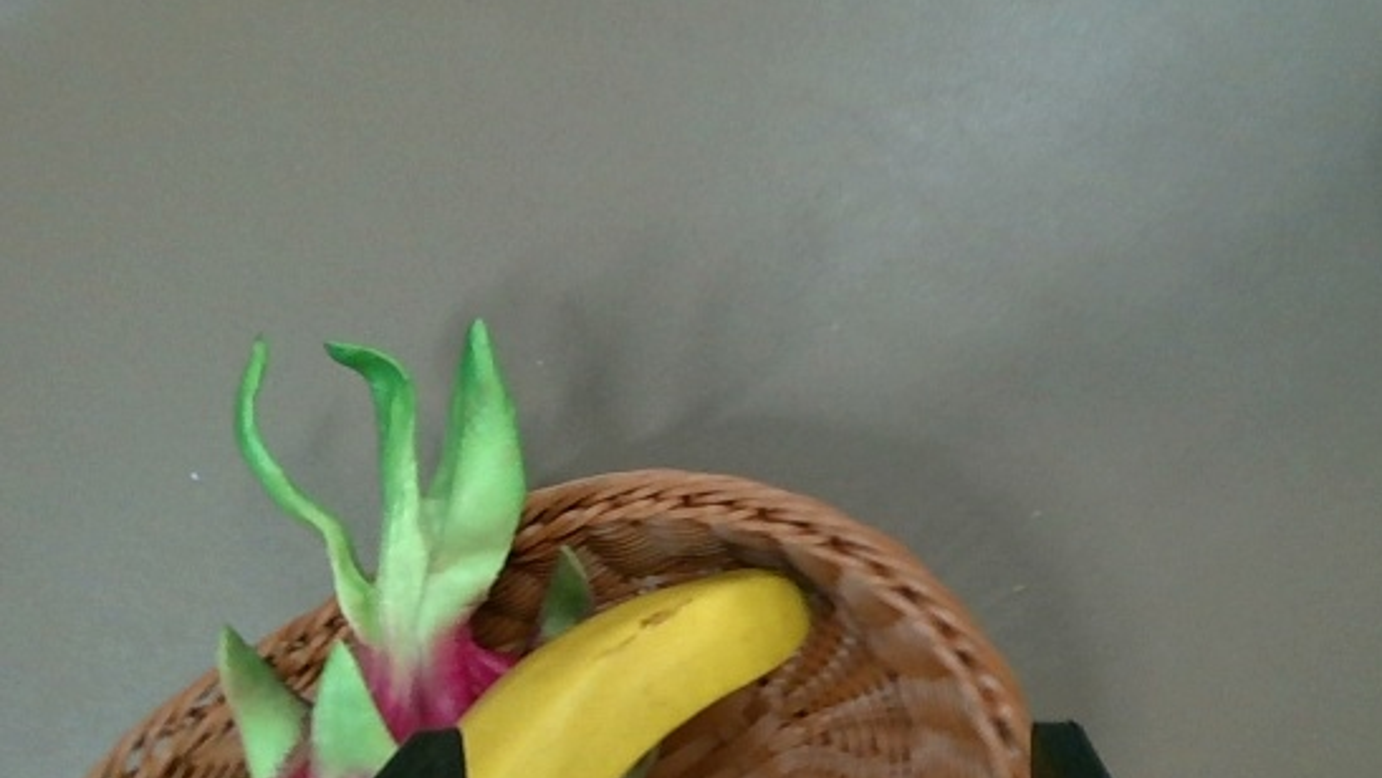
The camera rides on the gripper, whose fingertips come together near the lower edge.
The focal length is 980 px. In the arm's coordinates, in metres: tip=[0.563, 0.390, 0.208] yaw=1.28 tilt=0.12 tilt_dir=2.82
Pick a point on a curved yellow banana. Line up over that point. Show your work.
Curved yellow banana: at (597, 754)
Spot straight below the gripper: (775, 578)
Error right in the image ≈ -0.043 m
Error up in the image ≈ -0.032 m
Image right, in the arm's axes = (cos(yaw), sin(yaw)) = (cos(1.28), sin(1.28)) = (0.287, 0.958)
Image up, in the arm's axes = (-sin(yaw), cos(yaw)) = (-0.958, 0.287)
Move = error right × image right + error up × image up = -0.043 × (0.287, 0.958) + (-0.032) × (-0.958, 0.287) = (0.018, -0.050) m
New position = tip + move = (0.563, 0.390) + (0.018, -0.050) = (0.581, 0.340) m
Distance to move = √(0.018² + (-0.050)²) = 0.053 m
Lined up to begin with (within 0.02 m)? 0.053 ≥ 0.02, so no
